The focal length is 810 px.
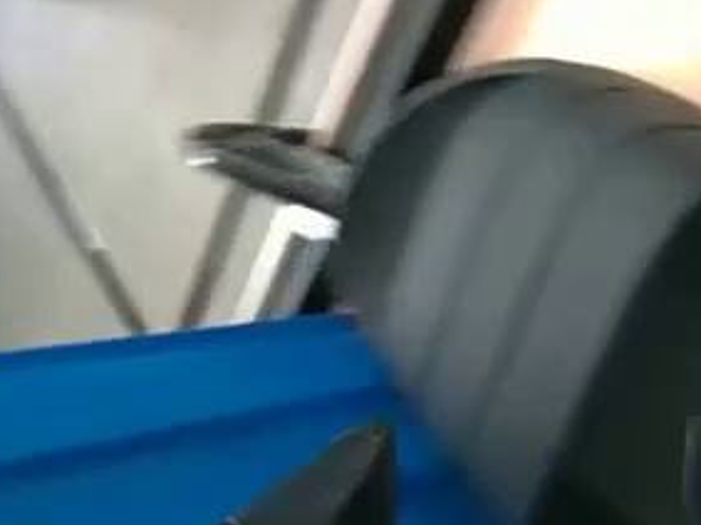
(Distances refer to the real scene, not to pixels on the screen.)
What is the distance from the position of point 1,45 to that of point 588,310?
299.6cm

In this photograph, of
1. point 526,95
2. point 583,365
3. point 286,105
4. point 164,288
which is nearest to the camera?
point 583,365

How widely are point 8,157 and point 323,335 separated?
2.839 m

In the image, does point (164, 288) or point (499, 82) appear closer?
point (499, 82)

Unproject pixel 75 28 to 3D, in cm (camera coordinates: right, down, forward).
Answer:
(-74.6, -64.7, 243.0)

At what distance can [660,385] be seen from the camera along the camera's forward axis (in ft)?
0.576

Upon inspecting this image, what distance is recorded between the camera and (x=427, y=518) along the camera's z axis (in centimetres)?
20.3

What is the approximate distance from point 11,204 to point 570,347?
9.681 ft

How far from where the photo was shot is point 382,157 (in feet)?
0.743

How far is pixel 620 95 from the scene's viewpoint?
0.570 ft

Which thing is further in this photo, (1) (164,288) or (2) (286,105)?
(1) (164,288)

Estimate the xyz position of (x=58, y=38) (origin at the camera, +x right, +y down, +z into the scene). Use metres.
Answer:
(-0.820, -0.639, 2.516)

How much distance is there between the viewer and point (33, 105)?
105.29 inches

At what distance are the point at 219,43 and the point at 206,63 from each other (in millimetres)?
64

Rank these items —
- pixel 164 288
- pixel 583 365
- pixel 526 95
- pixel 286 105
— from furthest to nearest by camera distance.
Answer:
1. pixel 164 288
2. pixel 286 105
3. pixel 526 95
4. pixel 583 365

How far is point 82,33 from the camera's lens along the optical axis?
2.394 m

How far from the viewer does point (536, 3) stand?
21.6cm

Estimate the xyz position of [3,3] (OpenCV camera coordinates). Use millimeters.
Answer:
(-1069, -809, 2788)

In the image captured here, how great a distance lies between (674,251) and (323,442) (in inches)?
4.26

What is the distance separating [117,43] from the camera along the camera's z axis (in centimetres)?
225.1

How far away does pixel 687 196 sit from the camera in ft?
0.456

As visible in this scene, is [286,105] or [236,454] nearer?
[236,454]

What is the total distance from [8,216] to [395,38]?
2883mm
